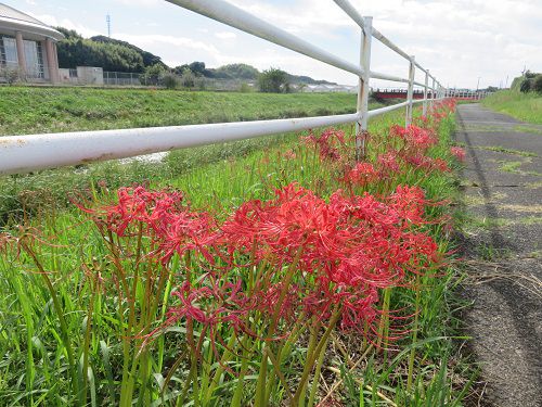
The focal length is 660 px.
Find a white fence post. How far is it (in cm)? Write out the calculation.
Location: (363, 88)
Edge pixels: (359, 160), (368, 17)
Size in the image = sqrt((368 - 359)^2 + (160 - 17)^2) = 143 px
Real size: about 85.0 cm
Depth = focal length * real size / size in the image = 660 * 85.0 / 143 = 392.3 cm
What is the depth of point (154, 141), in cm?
273.2
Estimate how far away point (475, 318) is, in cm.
304.5
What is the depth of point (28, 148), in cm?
259.9
